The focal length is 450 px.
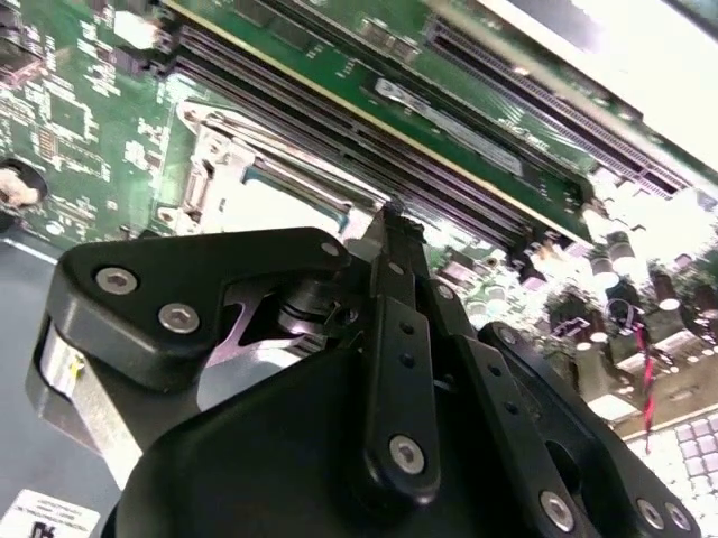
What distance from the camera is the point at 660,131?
63 mm

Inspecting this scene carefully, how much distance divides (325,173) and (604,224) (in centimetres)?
9.2

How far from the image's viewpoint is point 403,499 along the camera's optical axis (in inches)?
2.27

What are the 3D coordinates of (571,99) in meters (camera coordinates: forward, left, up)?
(0.118, -0.057, 0.045)

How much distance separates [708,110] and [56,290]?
99 millimetres

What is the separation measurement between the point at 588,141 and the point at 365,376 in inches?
3.92

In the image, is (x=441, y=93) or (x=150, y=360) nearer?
(x=150, y=360)

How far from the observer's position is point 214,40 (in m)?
0.133

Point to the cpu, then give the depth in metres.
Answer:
[276,209], 0.171 metres

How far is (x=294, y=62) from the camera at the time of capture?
0.108m

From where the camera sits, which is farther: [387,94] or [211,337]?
[387,94]

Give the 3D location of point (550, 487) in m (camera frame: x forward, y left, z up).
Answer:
(0.068, -0.030, -0.034)

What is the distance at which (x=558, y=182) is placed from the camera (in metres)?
0.137

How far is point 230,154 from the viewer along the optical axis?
15.9 cm

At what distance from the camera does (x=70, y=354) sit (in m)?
0.072

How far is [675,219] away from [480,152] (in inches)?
3.11

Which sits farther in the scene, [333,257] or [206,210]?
[206,210]

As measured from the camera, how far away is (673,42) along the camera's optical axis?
5.6 cm
